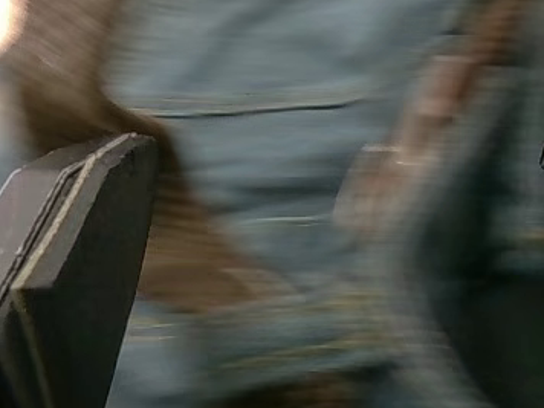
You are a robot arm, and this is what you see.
The camera depth at pixel 332,80 is 23.3 cm.
The camera depth at pixel 80,336 is 7.0 cm.
The camera depth at pixel 97,272 is 7.3 cm.
The camera depth at pixel 144,139 is 9.1 cm.
The camera depth at pixel 45,14 is 9.3 cm.
The camera depth at pixel 327,121 is 21.3 cm.
The depth of pixel 51,318 is 6.4 cm.
